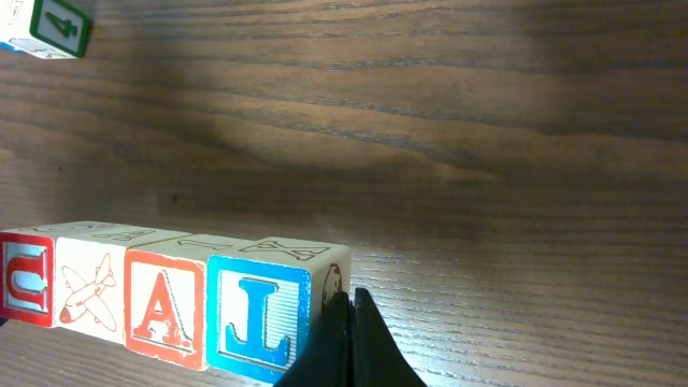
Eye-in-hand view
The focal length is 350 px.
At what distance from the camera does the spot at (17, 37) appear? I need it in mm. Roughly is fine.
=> 192
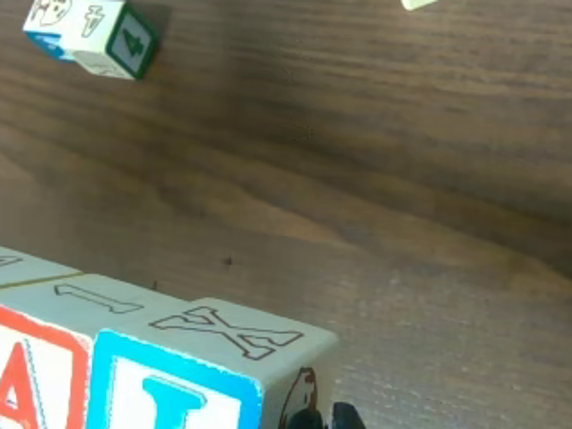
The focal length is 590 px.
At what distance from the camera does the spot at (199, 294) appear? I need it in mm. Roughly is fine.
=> 264
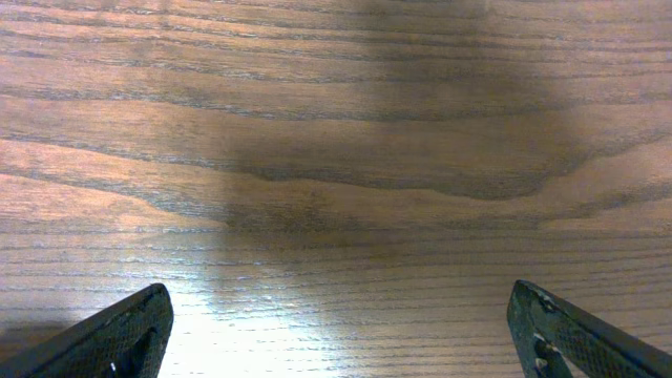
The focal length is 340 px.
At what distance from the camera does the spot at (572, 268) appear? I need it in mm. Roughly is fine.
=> 153
